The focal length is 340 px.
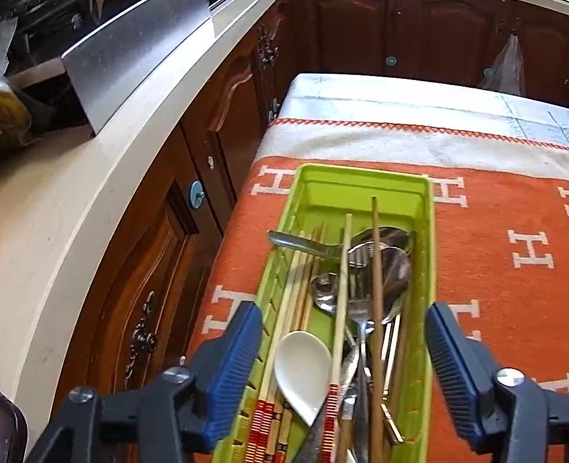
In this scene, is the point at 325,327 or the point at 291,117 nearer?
the point at 325,327

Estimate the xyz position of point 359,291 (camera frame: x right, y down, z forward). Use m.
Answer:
(0.055, 0.044, 0.248)

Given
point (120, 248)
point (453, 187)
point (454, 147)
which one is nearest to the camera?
point (120, 248)

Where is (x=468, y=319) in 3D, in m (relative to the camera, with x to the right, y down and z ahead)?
(0.143, 0.071, 0.237)

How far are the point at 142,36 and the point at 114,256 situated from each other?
0.249 meters

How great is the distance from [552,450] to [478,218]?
22.8cm

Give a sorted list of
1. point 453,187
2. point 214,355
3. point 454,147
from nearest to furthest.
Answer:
point 214,355 → point 453,187 → point 454,147

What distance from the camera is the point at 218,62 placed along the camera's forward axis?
42.9cm

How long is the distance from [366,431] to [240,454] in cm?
8.3

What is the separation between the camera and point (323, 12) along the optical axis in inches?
36.83

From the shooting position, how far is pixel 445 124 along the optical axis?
396mm

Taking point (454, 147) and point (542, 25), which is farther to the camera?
point (542, 25)

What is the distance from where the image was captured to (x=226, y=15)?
0.492 meters

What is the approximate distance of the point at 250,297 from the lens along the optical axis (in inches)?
10.77

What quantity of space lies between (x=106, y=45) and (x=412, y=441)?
0.413 m

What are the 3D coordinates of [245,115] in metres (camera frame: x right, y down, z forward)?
(-0.080, -0.221, 0.635)

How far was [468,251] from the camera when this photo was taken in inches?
10.83

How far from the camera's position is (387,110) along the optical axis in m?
0.424

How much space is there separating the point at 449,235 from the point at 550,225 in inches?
4.82

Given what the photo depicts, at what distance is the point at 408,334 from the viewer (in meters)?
0.233

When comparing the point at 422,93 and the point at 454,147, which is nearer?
the point at 454,147

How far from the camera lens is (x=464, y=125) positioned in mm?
392

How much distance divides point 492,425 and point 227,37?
52.3cm
